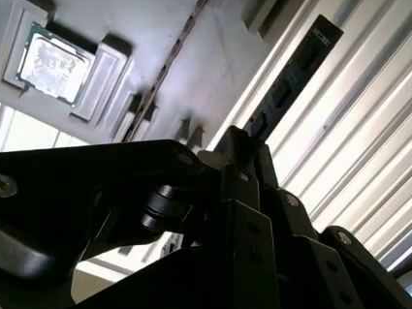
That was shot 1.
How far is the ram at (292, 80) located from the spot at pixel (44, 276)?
That's roughly 10.1 centimetres.

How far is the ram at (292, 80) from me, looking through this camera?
13.5 centimetres from the camera.

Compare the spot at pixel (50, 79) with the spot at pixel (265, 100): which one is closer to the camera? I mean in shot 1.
The spot at pixel (265, 100) is closest.

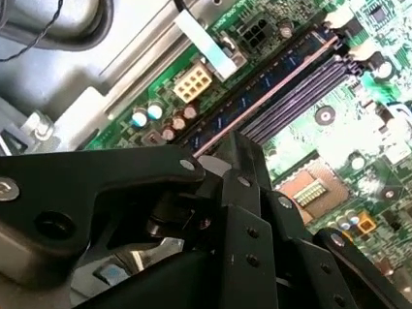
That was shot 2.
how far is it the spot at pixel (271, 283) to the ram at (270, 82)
I'd say 12.3 centimetres.

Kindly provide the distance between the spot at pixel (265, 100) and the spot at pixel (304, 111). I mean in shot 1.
About 11.9 centimetres.

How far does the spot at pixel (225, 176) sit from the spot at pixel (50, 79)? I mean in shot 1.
That's roughly 16.0 centimetres.

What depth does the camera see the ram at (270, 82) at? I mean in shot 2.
Roughly 18.2 centimetres from the viewpoint.

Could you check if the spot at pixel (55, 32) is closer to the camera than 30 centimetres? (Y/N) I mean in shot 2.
Y

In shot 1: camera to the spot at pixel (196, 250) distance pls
It's roughly 8.9 centimetres from the lens.

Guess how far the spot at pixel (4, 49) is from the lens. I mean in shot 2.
That's 21.5 centimetres.

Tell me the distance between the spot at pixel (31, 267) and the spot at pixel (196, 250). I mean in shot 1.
About 3.5 centimetres, straight-line.

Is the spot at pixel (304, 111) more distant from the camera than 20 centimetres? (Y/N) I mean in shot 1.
Y

